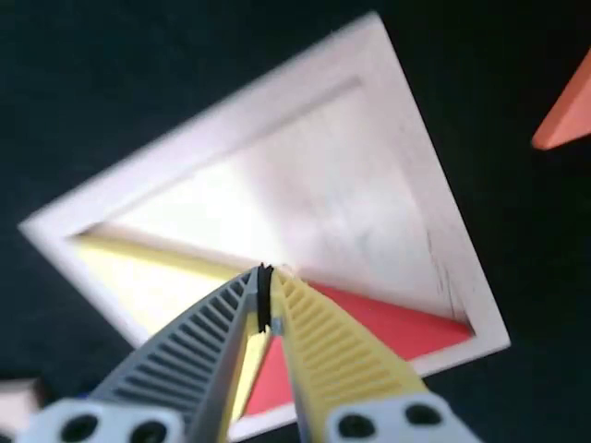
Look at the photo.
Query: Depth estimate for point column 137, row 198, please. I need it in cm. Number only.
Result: 13.4
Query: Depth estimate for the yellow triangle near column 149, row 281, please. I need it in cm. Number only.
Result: 14.8
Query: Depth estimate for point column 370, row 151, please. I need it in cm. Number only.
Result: 12.3
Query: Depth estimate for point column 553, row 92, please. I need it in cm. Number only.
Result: 11.6
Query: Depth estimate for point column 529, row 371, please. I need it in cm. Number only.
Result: 16.5
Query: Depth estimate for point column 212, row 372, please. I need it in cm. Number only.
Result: 8.6
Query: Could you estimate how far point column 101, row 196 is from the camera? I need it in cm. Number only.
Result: 13.3
